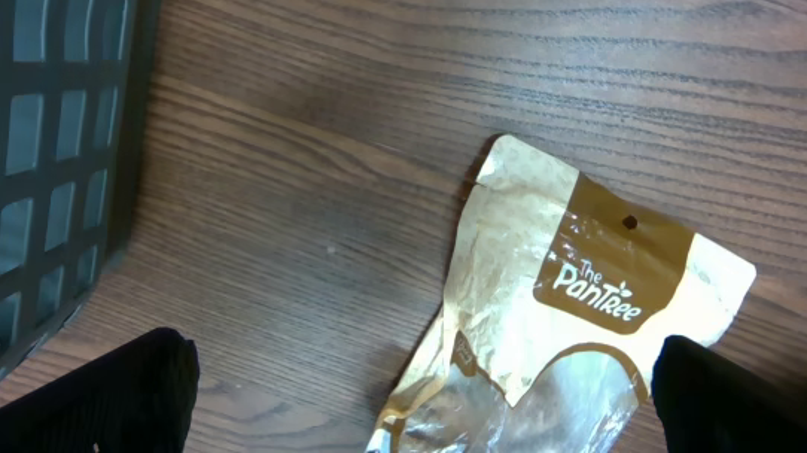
Prompt: Along the approach direction, how far must the gripper still advance to reach the tan-and-brown paper pouch?
A. 11.3 centimeters
B. 7.4 centimeters
C. 3.1 centimeters
D. 4.8 centimeters
Response: A

Prompt: Left or right of the gripper: the tan-and-brown paper pouch?
A. right
B. left
Response: A

